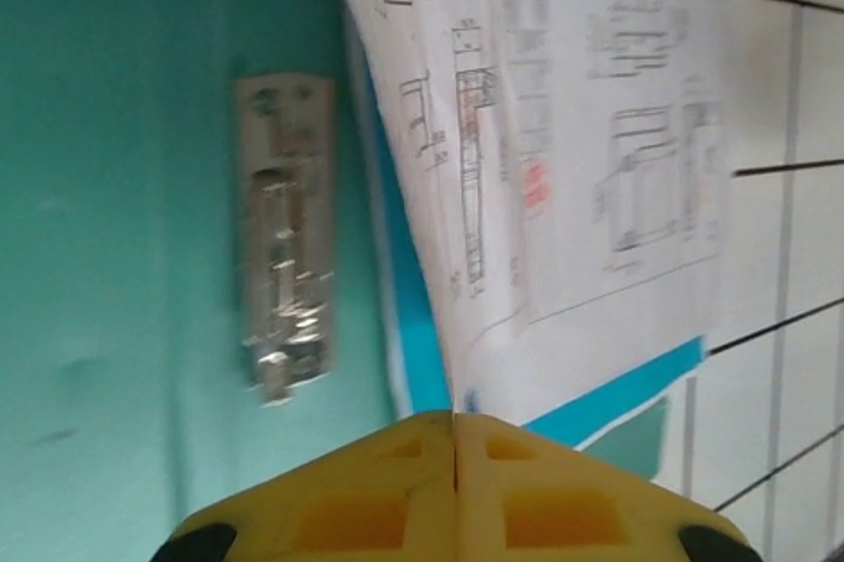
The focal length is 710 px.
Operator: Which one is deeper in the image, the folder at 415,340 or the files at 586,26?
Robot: The files
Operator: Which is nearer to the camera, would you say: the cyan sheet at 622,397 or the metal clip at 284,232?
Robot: The metal clip
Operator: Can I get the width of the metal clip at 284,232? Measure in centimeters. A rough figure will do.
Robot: 3 centimeters
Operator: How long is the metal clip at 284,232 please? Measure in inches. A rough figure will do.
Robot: 4 inches
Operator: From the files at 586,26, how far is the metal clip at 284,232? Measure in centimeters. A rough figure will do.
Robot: 16 centimeters
